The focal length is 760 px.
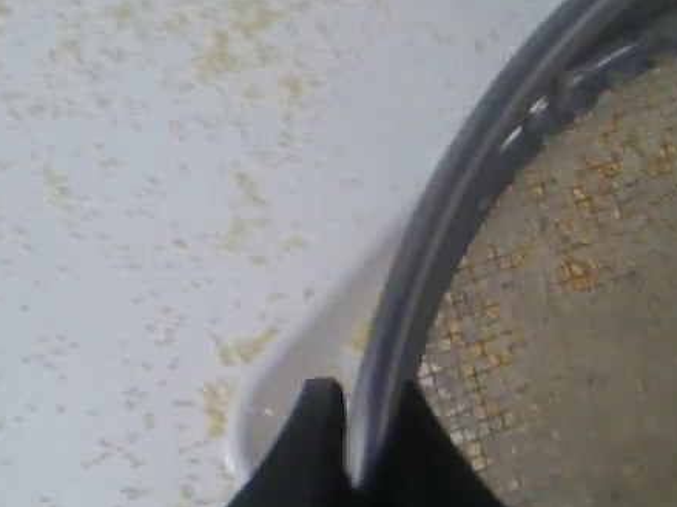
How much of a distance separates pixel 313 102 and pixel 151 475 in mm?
134

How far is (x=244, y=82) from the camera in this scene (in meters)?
0.26

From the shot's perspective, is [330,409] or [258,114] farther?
[258,114]

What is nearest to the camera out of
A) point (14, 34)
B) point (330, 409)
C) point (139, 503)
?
point (330, 409)

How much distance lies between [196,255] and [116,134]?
0.05 m

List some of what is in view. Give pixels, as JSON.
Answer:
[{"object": "sieve", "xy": [475, 161]}]

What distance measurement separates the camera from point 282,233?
0.838 feet

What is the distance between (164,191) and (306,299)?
0.06 meters

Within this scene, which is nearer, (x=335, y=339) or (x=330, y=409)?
(x=330, y=409)

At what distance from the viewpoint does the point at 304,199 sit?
0.26 metres

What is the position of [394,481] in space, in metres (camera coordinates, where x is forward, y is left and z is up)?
(0.089, -0.006, -0.026)

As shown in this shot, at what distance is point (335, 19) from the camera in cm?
26.6

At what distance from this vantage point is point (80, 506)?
0.24m

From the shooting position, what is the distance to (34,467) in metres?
0.24

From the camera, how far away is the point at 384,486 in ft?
0.30

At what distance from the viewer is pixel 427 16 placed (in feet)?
0.88

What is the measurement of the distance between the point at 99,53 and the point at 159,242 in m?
0.07

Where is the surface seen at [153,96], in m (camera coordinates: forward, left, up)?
(0.264, 0.064, 0.055)
